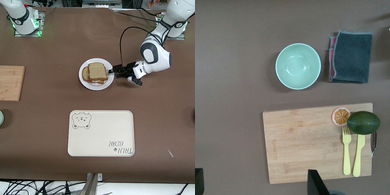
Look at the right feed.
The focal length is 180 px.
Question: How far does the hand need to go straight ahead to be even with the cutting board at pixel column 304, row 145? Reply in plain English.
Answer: Looks like 0.373m.

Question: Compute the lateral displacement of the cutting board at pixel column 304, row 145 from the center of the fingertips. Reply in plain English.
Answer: It's 0.126m right.

